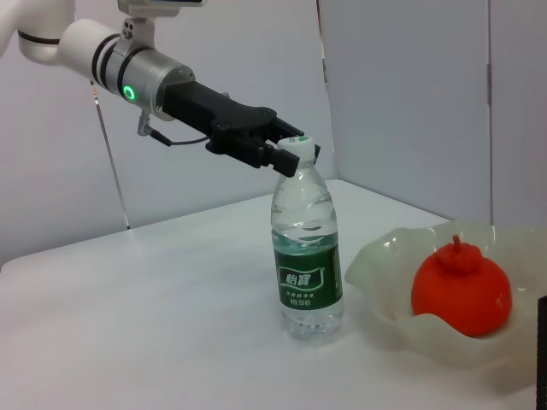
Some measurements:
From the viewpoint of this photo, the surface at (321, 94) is 95.4 cm away.
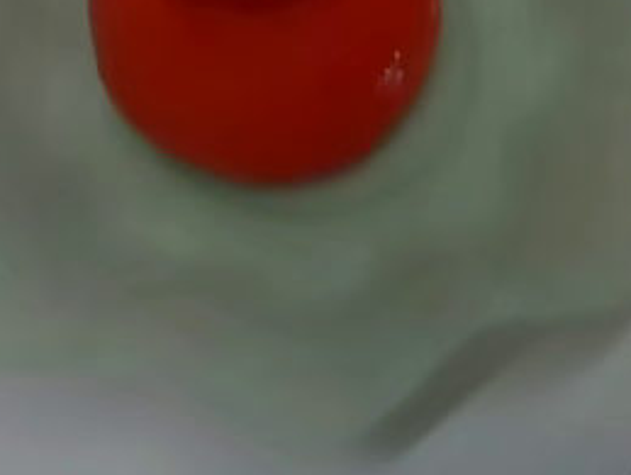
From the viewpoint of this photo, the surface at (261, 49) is 33.5 cm away.
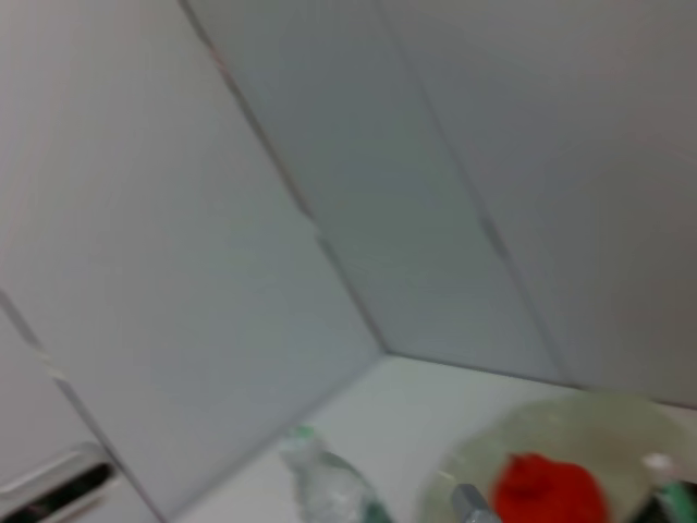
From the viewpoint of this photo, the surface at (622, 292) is 56.4 cm away.
